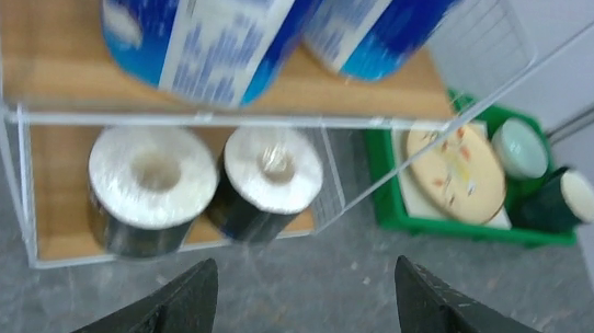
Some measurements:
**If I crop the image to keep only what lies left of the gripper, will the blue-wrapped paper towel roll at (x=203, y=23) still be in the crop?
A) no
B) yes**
B) yes

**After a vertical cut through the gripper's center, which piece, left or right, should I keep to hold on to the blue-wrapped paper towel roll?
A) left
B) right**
A) left

